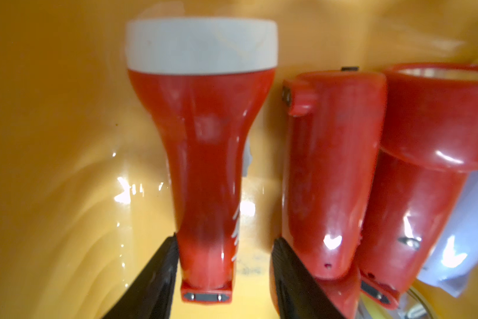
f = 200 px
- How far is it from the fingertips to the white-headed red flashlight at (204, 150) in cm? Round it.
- 5 cm
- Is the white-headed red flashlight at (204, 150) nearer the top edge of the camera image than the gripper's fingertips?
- yes
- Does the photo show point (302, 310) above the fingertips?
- no
